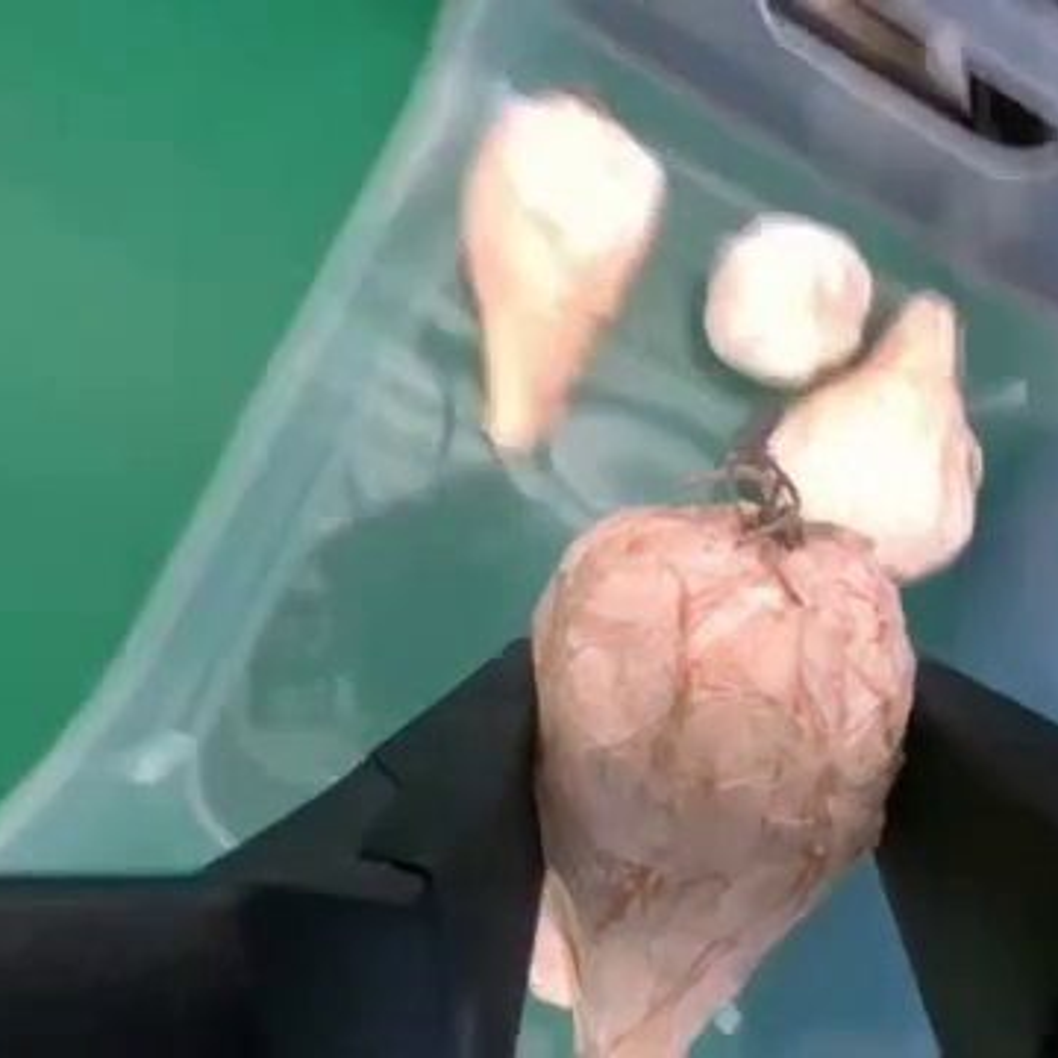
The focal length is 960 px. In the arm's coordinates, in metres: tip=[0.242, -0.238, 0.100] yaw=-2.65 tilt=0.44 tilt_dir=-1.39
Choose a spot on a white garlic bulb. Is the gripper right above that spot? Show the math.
White garlic bulb: pixel (718, 733)
Going straight down, the gripper lands at: (682, 687)
Offset right in the image ≈ -0.003 m
Offset up in the image ≈ -0.002 m
Image right, in the arm's axes = (cos(yaw), sin(yaw)) = (cos(-2.65), sin(-2.65)) = (-0.882, -0.472)
Image up, in the arm's axes = (-sin(yaw), cos(yaw)) = (0.472, -0.882)
Move = offset right · image right + offset up · image up = -0.003 · (-0.882, -0.472) + (-0.002) · (0.472, -0.882) = (0.002, 0.003) m
New position = tip + move = (0.242, -0.238) + (0.002, 0.003) = (0.244, -0.235) m
Distance to move = √(0.002² + 0.003²) = 0.004 m
Lined up (within 0.02 m)? 0.004 < 0.02, so yes
